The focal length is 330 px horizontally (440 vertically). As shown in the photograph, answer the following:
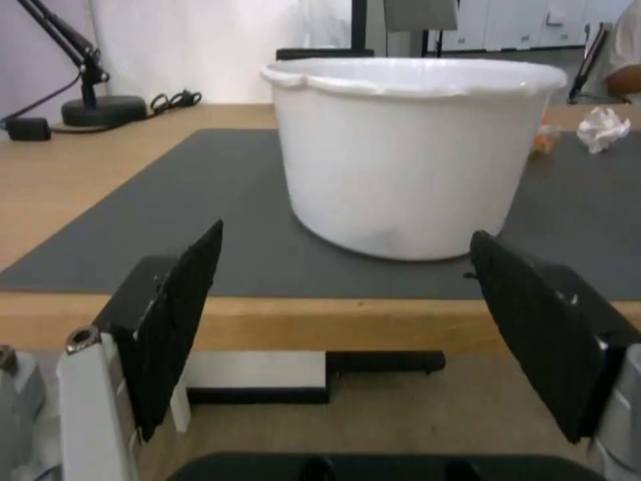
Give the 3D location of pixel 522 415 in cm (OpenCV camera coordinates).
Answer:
(68.1, 44.4, 107.5)

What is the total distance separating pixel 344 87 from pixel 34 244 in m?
0.270

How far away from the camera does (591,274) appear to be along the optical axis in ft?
0.722

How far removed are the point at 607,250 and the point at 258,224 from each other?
275mm

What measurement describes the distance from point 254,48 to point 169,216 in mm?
559

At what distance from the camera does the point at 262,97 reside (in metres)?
0.787

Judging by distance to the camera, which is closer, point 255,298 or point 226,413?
point 255,298

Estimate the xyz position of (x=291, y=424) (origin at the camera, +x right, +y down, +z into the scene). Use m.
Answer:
(-0.093, 0.455, 1.061)

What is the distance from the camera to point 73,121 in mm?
589

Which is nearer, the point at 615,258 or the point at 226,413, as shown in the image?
the point at 615,258

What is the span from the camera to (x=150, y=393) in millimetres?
83

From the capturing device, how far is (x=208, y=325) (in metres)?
0.197

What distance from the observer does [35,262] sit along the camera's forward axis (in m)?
0.239

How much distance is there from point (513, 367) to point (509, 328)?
1362 millimetres

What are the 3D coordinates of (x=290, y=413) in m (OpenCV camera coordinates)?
(-0.100, 0.440, 1.093)

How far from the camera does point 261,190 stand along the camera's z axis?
34.2 centimetres

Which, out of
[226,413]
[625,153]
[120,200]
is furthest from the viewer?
[226,413]

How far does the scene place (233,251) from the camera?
0.249 m

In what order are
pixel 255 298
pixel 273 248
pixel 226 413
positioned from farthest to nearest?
pixel 226 413, pixel 273 248, pixel 255 298

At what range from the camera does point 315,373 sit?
1097mm

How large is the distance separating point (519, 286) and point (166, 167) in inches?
16.08

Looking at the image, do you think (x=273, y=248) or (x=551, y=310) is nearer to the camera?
(x=551, y=310)

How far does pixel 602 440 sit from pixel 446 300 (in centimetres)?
12.9
